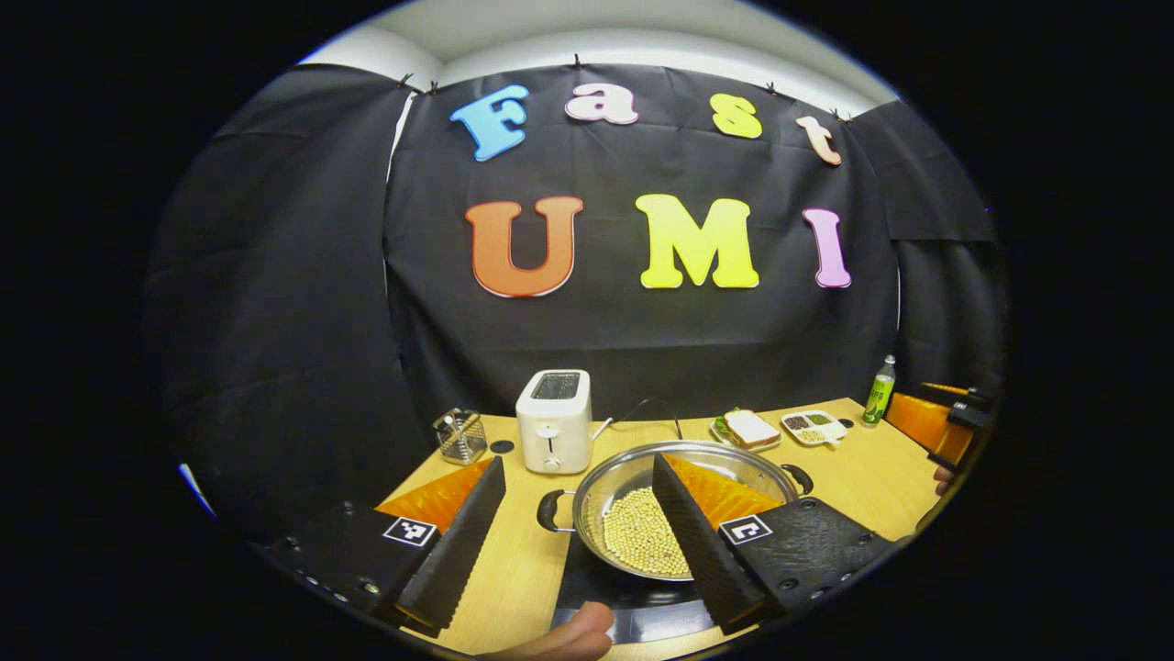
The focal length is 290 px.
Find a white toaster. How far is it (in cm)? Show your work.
Location: (553, 420)
Opposite edges: (518, 422), (592, 422)
Size in pixels = 592 - 518 = 74 px
Real size ≈ 12.0 cm
Distance from the camera = focal length × real size / size in pixels = 290 × 12.0 / 74 = 47.0 cm
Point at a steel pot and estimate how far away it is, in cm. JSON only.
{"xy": [607, 483], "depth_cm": 31.7}
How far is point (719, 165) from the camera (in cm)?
65.7
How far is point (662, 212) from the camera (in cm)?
70.2
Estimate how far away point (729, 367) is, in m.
0.746
